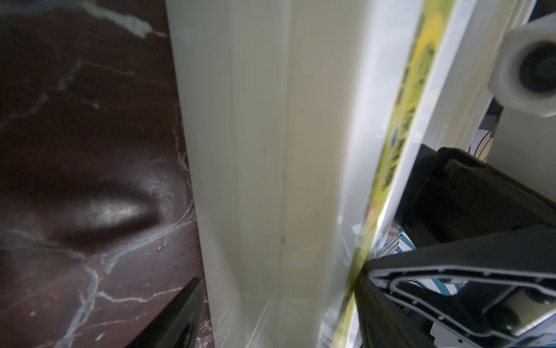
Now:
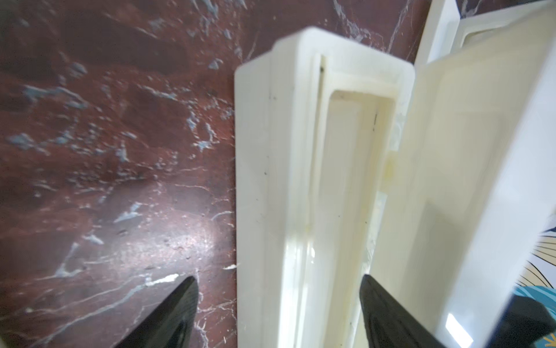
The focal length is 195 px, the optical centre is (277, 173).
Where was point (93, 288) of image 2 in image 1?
out of view
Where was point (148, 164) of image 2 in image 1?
out of view
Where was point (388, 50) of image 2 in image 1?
out of view
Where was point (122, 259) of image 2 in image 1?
out of view
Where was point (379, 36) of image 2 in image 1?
out of view
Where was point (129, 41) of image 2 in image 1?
out of view
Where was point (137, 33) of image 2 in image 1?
out of view
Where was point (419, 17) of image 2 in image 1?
out of view
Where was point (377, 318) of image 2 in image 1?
on the gripper
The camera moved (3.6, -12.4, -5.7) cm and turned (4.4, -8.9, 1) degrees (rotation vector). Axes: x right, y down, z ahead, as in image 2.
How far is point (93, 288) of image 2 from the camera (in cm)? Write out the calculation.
Same point in image 1: out of view, so can't triangulate
Depth by eye ≈ 12.2 cm
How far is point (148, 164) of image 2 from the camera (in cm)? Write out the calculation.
Same point in image 1: out of view, so can't triangulate
Depth by eye ≈ 12.1 cm
